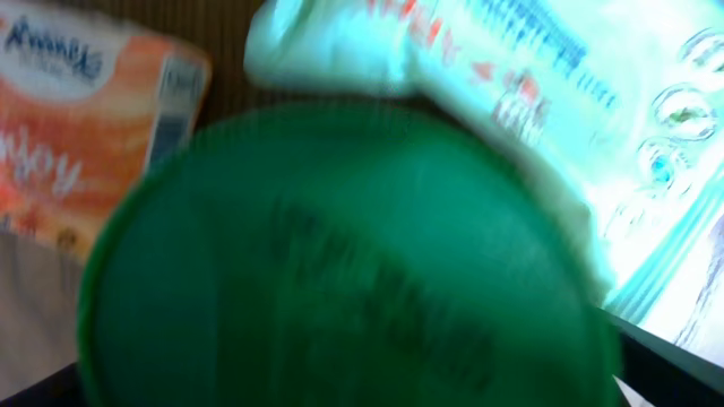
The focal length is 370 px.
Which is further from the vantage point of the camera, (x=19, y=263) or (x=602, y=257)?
(x=19, y=263)

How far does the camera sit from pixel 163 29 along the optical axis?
119mm

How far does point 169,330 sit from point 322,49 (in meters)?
0.09

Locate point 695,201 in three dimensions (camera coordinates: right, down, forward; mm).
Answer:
(106, 0, 114)

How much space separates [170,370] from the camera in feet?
0.21

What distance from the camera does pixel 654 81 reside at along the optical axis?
0.353 ft

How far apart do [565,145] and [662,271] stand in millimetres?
55

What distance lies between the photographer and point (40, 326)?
0.15 m

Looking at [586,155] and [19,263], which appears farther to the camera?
[19,263]

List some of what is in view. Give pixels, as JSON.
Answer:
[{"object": "green lid", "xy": [339, 260]}]

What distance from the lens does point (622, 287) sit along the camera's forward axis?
0.12 m

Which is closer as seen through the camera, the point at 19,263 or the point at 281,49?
the point at 281,49

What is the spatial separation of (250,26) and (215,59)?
1.6 centimetres

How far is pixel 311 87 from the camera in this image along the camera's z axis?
118 millimetres

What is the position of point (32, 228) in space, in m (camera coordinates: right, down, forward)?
(-0.097, 0.008, 0.108)

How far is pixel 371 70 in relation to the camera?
111mm

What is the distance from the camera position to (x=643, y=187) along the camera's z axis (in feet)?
0.38

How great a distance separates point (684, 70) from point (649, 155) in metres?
0.03
